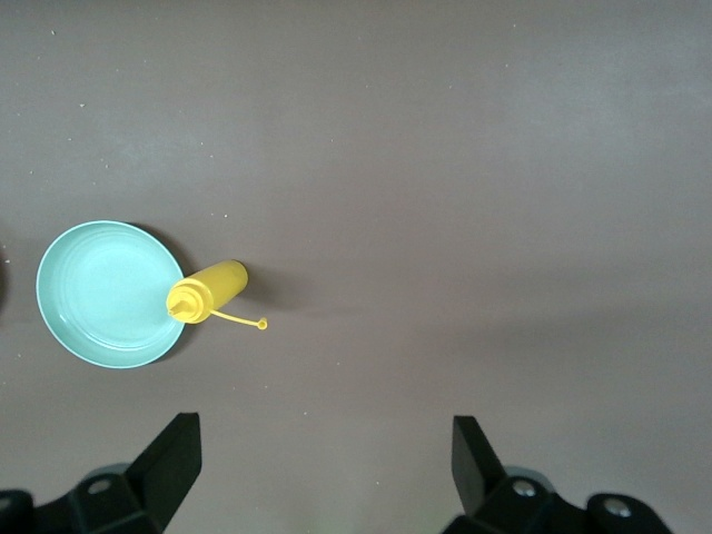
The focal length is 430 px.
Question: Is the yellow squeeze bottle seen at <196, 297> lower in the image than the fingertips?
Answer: No.

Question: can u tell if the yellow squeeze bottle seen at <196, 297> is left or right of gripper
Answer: Left.

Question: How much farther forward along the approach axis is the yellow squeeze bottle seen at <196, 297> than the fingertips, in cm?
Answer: 26.3 cm.

